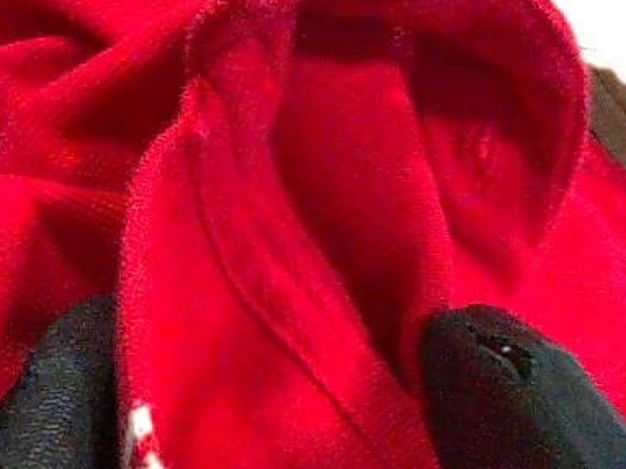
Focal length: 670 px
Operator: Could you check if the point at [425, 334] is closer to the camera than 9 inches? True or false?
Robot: True.
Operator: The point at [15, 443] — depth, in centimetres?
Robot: 5.8 centimetres.
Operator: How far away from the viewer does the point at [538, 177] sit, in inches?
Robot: 4.8 inches.
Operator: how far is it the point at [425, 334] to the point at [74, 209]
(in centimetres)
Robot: 5.7 centimetres.
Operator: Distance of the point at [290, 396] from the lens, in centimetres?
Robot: 10.0 centimetres.
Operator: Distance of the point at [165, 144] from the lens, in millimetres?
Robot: 82 millimetres.
